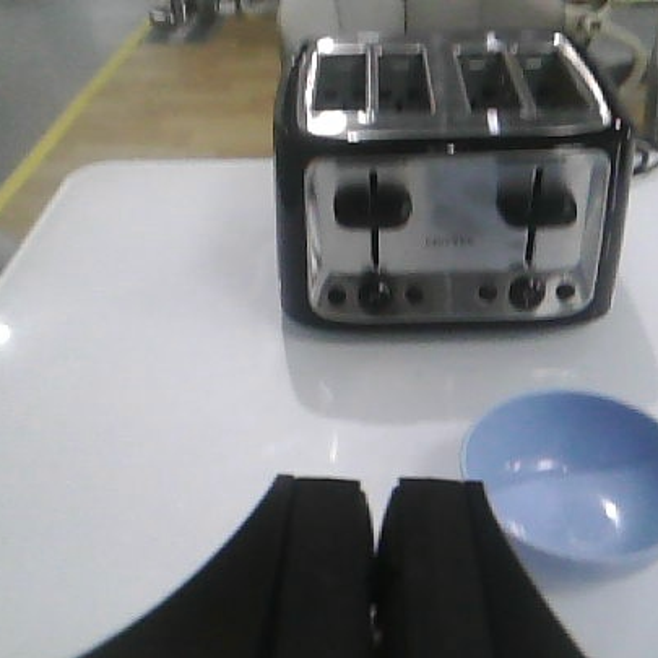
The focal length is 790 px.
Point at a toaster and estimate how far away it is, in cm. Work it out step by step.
Location: (452, 169)
Edge pixels: (277, 181), (629, 174)
Size in pixels = √((629 − 277)² + (181 − 174)²) = 352 px
Real size ≈ 24.6 cm
Distance = focal length × real size ÷ size in pixels = 790 × 24.6 ÷ 352 = 55.2 cm
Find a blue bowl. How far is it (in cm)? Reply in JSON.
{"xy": [585, 478], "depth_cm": 51.1}
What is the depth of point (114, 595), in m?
0.462
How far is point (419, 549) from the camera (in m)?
0.097
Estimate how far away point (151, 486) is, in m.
0.527
